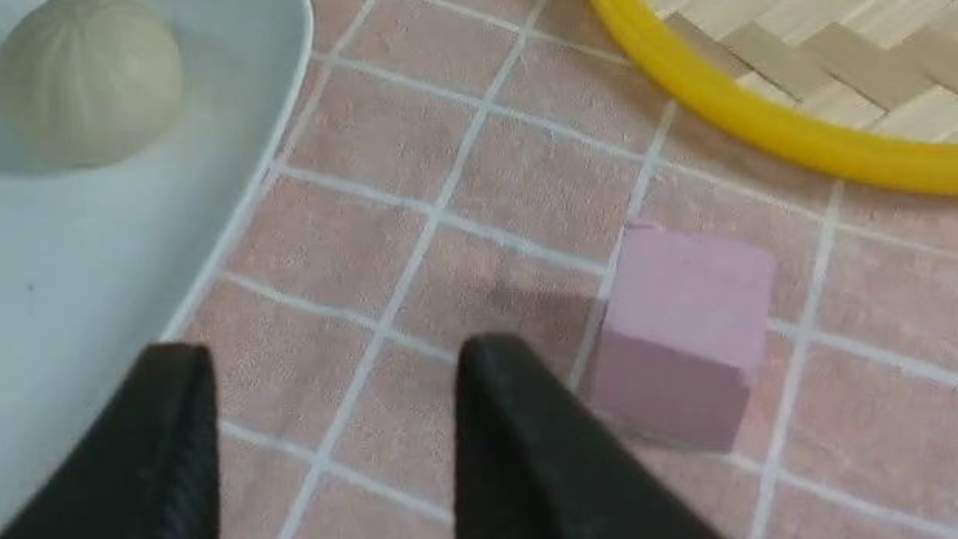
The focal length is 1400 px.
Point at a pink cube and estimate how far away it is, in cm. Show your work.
Pixel: (676, 360)
Edge pixels: (659, 437), (707, 234)
Size in the image = sqrt((707 - 659)^2 + (437 - 234)^2) = 209 px
Physical size: about 4.9 cm
Depth = focal length * physical size / size in the image = 1400 * 4.9 / 209 = 32.8 cm
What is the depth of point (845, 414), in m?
0.33
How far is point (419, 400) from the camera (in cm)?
34.3
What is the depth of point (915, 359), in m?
0.34
